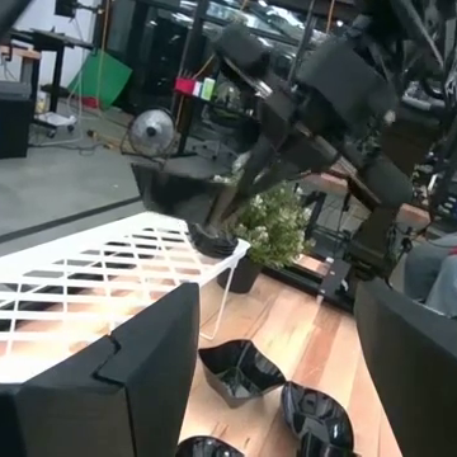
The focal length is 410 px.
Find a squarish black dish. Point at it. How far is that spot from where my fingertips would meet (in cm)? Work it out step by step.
Where the fingertips would meet: pixel (281, 304), depth ≈ 11.0 cm
Squarish black dish: pixel (244, 375), depth ≈ 49.6 cm
Ahead = object depth - fingertip depth = 49.6 - 11.0 = 38.6 cm
Right of the fingertips ≈ -0.8 cm
Down from the fingertips ≈ 15.2 cm
Total distance = √(ahead² + right² + down²) = √(38.6² + (-0.8)² + 15.2²) = 41.5 cm
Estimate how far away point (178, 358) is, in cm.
8.3
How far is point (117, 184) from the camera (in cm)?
346.3
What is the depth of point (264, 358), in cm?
51.5
